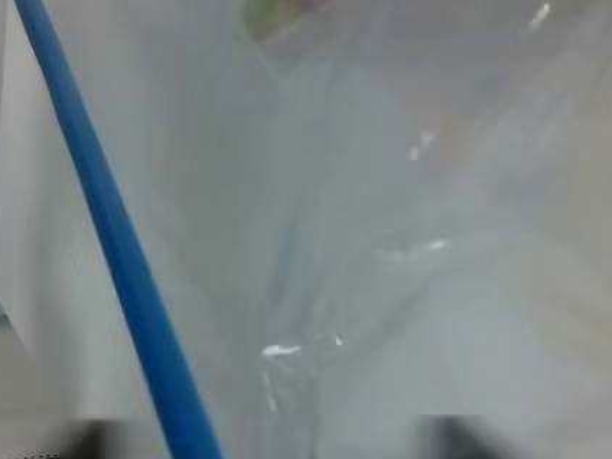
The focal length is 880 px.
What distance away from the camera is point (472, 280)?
0.279 meters

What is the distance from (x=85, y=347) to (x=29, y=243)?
0.536 feet

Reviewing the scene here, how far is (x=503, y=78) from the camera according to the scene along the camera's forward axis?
0.276 m

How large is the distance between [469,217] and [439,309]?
3.1cm

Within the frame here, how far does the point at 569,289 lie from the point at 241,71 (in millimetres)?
199

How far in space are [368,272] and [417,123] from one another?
0.181ft

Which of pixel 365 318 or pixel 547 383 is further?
pixel 365 318

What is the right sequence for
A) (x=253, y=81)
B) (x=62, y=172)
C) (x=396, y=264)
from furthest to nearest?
(x=62, y=172) → (x=253, y=81) → (x=396, y=264)

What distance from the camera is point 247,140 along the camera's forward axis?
0.388 m

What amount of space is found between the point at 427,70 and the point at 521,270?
3.08 inches

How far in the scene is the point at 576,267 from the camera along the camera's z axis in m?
0.251

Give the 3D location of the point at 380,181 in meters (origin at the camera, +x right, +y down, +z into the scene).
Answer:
(0.026, -0.017, 0.317)

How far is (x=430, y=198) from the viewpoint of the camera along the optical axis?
0.974ft

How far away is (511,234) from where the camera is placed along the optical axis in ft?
0.883

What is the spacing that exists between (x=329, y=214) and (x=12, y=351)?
120.4 centimetres

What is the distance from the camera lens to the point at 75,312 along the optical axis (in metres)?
0.616

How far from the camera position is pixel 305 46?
0.360 m

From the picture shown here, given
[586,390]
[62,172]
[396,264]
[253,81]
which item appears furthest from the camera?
[62,172]

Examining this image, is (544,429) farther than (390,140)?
No

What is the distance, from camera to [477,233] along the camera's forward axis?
11.01 inches

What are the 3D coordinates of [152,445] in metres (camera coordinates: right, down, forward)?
(-0.088, 0.124, 0.496)

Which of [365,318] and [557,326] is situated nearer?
[557,326]

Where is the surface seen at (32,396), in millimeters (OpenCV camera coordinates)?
(-468, 286, 1479)
